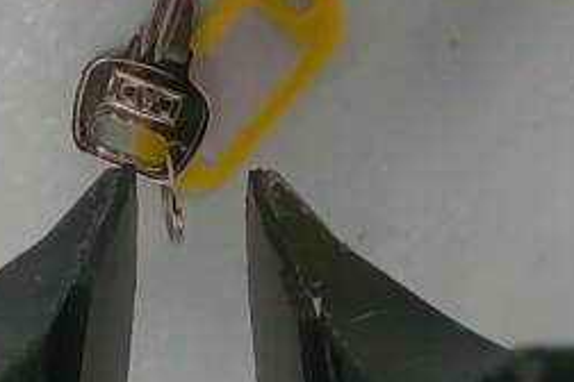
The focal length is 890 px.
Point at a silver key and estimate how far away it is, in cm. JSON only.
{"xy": [137, 89], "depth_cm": 16.4}
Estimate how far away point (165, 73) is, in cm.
16.3
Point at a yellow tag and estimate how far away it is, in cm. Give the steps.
Pixel: (265, 39)
Edge pixels: (195, 35), (285, 108)
Size in pixels = √((285 − 195)² + (108 − 35)²) = 116 px
Real size ≈ 2.2 cm
Depth = focal length × real size / size in pixels = 890 × 2.2 / 116 = 16.9 cm
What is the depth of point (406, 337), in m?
0.078
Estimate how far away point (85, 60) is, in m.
0.167
